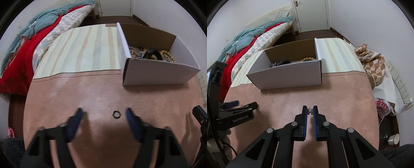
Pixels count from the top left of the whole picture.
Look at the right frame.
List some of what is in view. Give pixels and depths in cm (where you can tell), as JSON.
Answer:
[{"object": "bag", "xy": [381, 105]}, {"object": "checked cloth", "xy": [374, 62], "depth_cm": 49.7}, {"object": "cup", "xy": [394, 139]}, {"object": "small silver earring", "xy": [310, 112]}]

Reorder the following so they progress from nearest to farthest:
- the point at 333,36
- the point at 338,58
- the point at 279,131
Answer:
the point at 279,131
the point at 338,58
the point at 333,36

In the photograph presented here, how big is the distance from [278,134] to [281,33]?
128.6 centimetres

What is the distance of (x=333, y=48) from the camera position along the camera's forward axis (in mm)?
285

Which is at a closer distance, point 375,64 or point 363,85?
point 363,85

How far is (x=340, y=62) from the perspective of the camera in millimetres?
232

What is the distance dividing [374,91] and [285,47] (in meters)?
0.65

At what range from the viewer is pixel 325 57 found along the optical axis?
255mm

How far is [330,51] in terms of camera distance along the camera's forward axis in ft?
0.90

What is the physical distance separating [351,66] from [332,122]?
6.91 inches

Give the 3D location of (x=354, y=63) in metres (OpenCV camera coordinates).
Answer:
(0.142, -0.077, 0.222)

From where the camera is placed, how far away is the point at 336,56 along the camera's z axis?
0.25 meters

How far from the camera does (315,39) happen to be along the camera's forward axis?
196 millimetres

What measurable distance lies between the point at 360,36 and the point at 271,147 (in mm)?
1258

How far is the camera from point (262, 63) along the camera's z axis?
8.53 inches

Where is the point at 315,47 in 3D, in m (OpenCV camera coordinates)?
(0.016, -0.125, 0.222)

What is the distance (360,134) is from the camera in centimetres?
11.2

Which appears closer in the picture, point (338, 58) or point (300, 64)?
point (300, 64)
